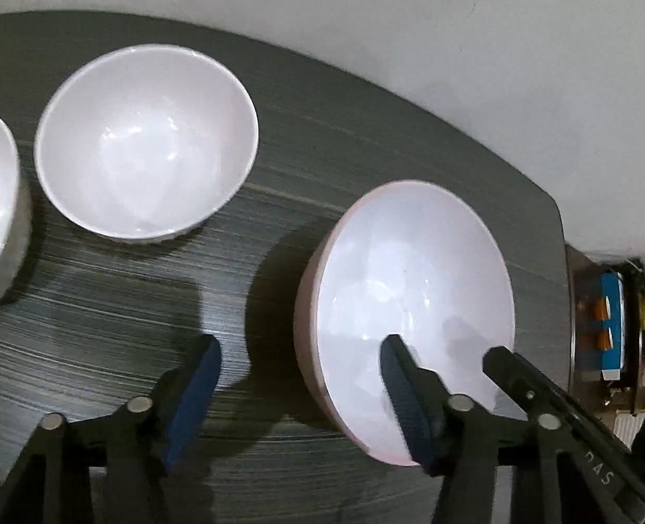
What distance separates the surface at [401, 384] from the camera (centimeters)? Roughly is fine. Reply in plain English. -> The surface at [401, 384] sits 9 cm from the camera.
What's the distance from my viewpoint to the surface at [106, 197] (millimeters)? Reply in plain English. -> The estimated depth of the surface at [106, 197] from the camera is 149 mm.
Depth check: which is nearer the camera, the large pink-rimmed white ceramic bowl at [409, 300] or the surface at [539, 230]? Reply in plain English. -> Between the surface at [539, 230] and the large pink-rimmed white ceramic bowl at [409, 300], the nearer to the camera turns out to be the large pink-rimmed white ceramic bowl at [409, 300].
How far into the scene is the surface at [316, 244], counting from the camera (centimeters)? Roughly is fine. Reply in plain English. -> The camera is separated from the surface at [316, 244] by 22 cm.
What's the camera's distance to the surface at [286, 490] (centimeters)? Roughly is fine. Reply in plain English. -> The distance between the lens and the surface at [286, 490] is 17 cm.
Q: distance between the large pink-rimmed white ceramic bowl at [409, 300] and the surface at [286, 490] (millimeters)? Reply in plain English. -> The 3D distance between the large pink-rimmed white ceramic bowl at [409, 300] and the surface at [286, 490] comes to 155 mm.
